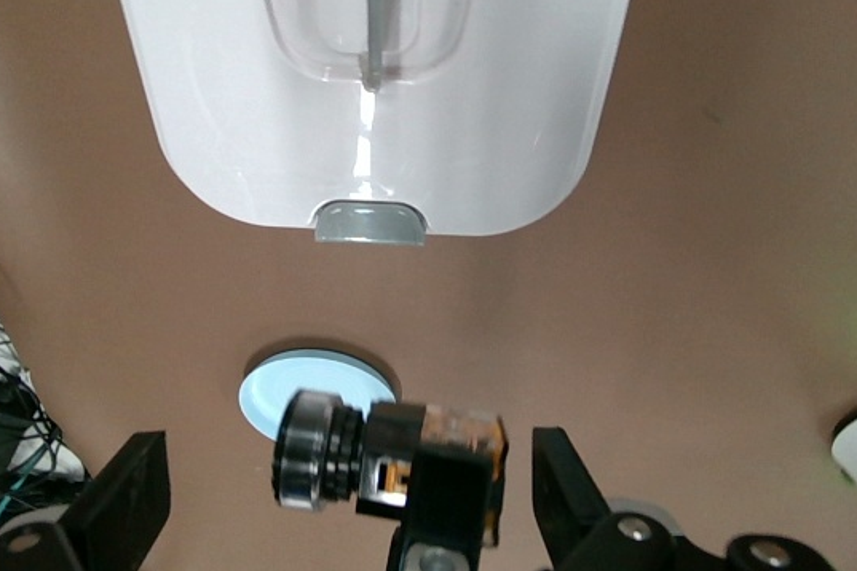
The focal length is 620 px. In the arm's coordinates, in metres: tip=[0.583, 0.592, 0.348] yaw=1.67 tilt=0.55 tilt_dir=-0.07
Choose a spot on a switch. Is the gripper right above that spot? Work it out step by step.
Switch: pixel (371, 222)
Going straight down, the gripper lands at: (401, 101)
Gap right in the picture ≈ -0.018 m
Gap up in the picture ≈ -0.076 m
Picture right, in the arm's axes = (cos(yaw), sin(yaw)) = (cos(1.67), sin(1.67)) = (-0.099, 0.995)
Picture up, in the arm's axes = (-sin(yaw), cos(yaw)) = (-0.995, -0.099)
Move = gap right * picture right + gap up * picture up = -0.018 * (-0.099, 0.995) + (-0.076) * (-0.995, -0.099) = (0.077, -0.010) m
New position = tip + move = (0.583, 0.592) + (0.077, -0.010) = (0.660, 0.582) m
Distance to move = sqrt(0.077^2 + (-0.010)^2) = 0.078 m
Lined up (within 0.02 m)? 0.078 >= 0.02, so no
